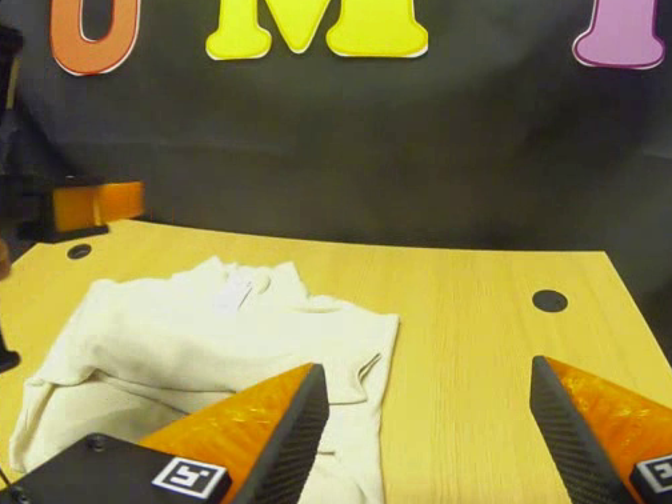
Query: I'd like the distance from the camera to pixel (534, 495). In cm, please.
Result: about 32.8 cm
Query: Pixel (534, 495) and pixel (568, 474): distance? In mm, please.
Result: about 331 mm
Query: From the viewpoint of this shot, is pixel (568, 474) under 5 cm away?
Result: no
